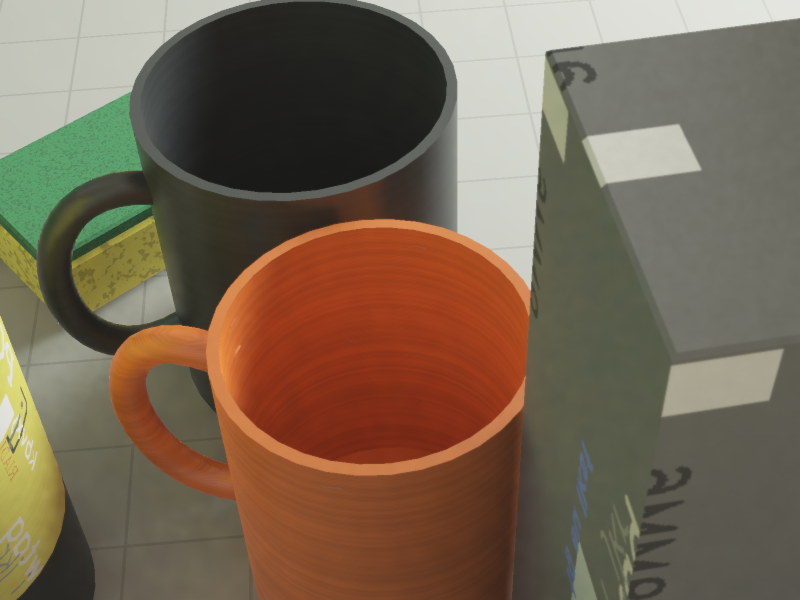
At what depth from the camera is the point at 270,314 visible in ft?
1.100

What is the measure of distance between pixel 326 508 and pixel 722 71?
0.443ft

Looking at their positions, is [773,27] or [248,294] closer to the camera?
[773,27]

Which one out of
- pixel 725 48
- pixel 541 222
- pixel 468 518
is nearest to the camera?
pixel 725 48

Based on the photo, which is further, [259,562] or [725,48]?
[259,562]

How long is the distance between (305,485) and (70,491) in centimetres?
13.9

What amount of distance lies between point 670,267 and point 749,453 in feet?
0.104

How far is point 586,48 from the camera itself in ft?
0.713

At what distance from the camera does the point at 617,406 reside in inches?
8.03

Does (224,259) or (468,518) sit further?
(224,259)

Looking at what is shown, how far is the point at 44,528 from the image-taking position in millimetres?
330

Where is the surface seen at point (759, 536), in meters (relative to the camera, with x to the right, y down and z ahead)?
(0.058, 0.038, 0.209)

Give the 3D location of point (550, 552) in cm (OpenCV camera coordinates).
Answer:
(3.3, 5.5, 28.2)

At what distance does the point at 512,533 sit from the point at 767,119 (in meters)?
0.154

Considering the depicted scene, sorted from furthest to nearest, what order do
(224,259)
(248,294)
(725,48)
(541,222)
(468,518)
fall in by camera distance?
(224,259)
(248,294)
(468,518)
(541,222)
(725,48)

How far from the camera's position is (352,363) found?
0.369 m

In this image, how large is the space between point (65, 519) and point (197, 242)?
8.3 cm

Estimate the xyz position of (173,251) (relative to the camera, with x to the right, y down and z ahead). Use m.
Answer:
(-0.065, -0.014, 0.368)

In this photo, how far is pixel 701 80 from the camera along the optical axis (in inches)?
8.28

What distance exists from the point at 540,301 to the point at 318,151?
0.195m

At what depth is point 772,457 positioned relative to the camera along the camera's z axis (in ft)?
0.631

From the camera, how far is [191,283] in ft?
1.215

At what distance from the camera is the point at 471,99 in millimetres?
523
